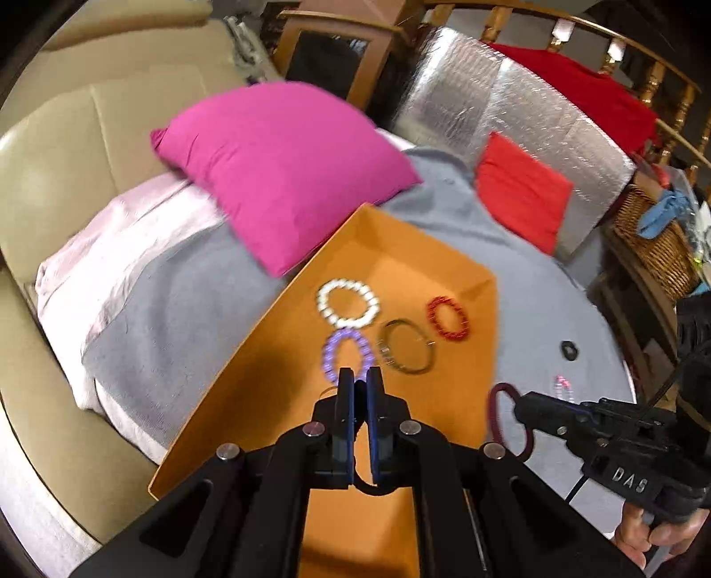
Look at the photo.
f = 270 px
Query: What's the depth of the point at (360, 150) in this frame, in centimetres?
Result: Maybe 37.9 centimetres.
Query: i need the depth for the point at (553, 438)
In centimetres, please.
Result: Somewhere near 26.6 centimetres.
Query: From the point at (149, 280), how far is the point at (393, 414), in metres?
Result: ~0.298 metres
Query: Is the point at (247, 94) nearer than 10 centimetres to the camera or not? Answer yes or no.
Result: no
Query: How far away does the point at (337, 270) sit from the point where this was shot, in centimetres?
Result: Looks like 32.9 centimetres.
